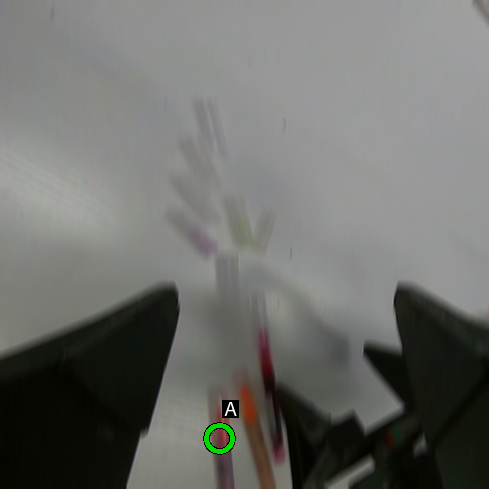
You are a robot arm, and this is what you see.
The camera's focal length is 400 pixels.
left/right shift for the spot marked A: left by 5.7 cm
